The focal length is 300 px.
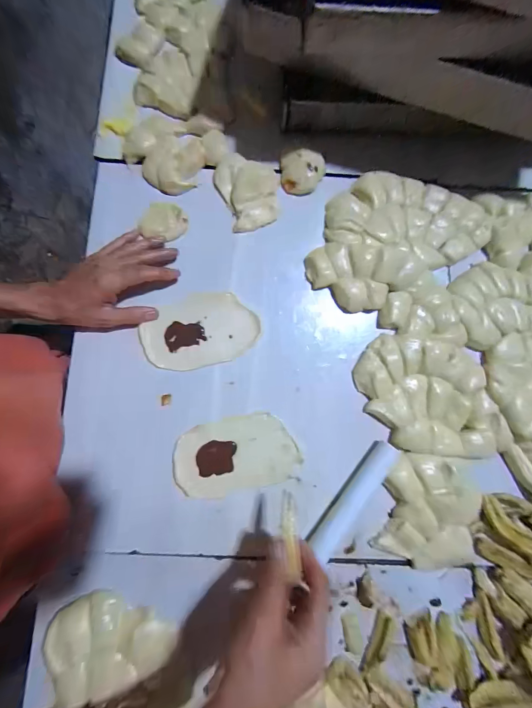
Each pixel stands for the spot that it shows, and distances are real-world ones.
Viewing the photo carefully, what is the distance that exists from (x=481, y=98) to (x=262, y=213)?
0.286m

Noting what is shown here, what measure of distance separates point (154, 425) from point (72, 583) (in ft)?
0.600

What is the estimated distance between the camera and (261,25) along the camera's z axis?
311 millimetres

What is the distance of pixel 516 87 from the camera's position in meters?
0.312

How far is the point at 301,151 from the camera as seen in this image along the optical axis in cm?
38.6

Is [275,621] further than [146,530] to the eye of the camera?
No

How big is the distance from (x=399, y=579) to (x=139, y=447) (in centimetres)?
35.9

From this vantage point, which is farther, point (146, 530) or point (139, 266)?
point (146, 530)

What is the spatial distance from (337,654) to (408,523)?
6.29 inches

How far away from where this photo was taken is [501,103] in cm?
32.9

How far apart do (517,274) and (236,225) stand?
15.16 inches

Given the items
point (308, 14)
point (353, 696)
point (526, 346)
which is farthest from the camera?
point (526, 346)

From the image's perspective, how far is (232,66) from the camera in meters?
0.374

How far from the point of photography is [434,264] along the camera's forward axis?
40.3cm

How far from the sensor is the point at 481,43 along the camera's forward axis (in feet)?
0.912

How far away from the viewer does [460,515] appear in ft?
1.218

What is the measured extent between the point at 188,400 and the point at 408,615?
14.33 inches

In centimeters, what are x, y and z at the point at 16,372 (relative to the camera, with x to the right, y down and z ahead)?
(-27.3, 1.7, 31.5)

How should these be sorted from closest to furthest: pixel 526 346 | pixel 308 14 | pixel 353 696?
pixel 308 14, pixel 353 696, pixel 526 346

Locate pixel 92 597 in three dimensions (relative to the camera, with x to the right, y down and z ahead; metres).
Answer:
(-0.196, 0.268, 0.351)

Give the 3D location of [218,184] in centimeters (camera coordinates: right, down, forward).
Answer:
(-6.8, -24.3, 39.3)

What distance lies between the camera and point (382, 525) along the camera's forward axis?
1.257ft
